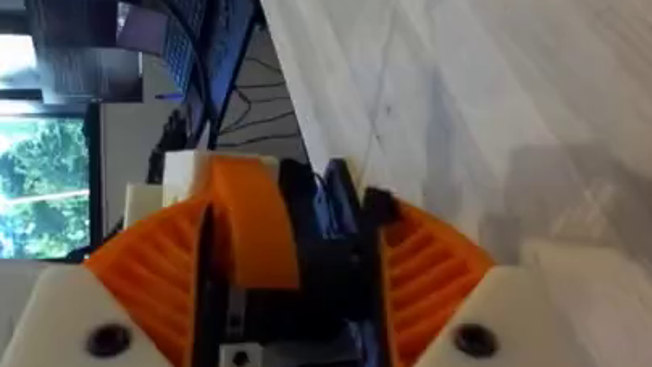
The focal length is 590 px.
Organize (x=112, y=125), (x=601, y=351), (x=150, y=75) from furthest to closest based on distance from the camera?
(x=112, y=125) → (x=150, y=75) → (x=601, y=351)

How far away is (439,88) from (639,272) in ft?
0.535

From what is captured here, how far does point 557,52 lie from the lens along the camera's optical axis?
0.876 ft

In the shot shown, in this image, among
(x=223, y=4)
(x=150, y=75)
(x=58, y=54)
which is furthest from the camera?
(x=150, y=75)

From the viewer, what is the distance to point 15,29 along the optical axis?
311.0 cm

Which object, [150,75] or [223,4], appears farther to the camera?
[150,75]

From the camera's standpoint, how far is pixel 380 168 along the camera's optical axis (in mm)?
442

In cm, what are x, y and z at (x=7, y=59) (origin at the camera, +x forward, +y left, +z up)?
(320.1, 180.4, 70.5)

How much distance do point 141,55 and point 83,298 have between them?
7.074 ft

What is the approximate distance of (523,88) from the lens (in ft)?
0.947

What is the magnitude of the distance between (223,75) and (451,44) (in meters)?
0.757

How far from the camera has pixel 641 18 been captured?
0.226 m

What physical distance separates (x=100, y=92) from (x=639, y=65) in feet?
7.324

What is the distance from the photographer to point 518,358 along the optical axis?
0.118 meters

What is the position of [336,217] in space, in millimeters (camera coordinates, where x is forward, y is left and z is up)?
(502, -8, -29)

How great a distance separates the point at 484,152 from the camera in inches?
12.61

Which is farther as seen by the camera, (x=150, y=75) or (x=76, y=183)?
(x=76, y=183)

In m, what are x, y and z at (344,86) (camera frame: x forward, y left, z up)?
(0.499, -0.015, 0.082)

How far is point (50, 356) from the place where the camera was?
0.360 feet

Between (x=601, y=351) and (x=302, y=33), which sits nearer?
(x=601, y=351)

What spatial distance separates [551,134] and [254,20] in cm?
68.0

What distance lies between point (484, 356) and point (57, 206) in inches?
145.48

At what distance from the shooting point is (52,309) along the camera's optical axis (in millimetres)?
121
